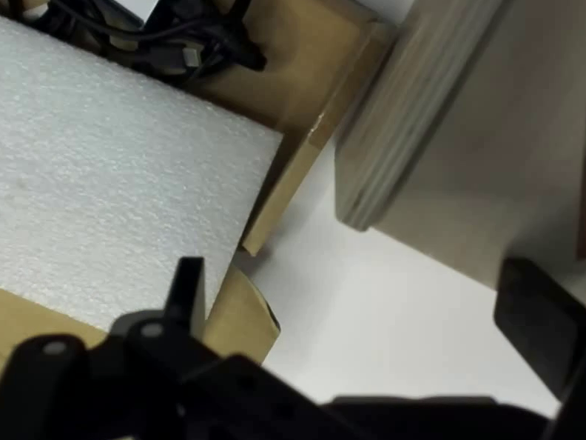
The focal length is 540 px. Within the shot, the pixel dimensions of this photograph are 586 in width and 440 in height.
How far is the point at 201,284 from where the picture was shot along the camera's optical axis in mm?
148

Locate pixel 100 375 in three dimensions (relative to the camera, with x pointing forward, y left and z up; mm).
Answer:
(108, 39, -32)

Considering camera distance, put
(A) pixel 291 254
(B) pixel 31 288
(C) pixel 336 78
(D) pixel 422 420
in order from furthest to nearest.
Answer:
(A) pixel 291 254, (C) pixel 336 78, (B) pixel 31 288, (D) pixel 422 420

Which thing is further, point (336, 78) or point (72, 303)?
point (336, 78)

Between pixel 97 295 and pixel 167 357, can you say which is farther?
pixel 97 295

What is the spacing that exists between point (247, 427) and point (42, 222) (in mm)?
184

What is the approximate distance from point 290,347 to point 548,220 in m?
0.191

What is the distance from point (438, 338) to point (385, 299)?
3.7 centimetres

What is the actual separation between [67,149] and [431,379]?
0.767 ft

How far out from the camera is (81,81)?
0.236 meters

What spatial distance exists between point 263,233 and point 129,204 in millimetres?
63

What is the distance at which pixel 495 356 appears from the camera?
314 millimetres

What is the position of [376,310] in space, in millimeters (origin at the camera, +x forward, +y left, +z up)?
(311, -46, -50)

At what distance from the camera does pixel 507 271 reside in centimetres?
15.9

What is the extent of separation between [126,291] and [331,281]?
12.0 centimetres

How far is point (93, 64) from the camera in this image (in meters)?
0.238

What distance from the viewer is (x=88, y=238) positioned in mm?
234

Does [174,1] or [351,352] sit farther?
[351,352]

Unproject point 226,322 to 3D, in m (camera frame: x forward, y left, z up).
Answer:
(0.249, 0.031, -0.047)

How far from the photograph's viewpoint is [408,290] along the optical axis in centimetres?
30.7

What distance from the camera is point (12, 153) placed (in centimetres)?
23.1

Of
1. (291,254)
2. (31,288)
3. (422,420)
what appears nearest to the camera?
(422,420)

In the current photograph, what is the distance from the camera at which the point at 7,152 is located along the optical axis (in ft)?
0.757
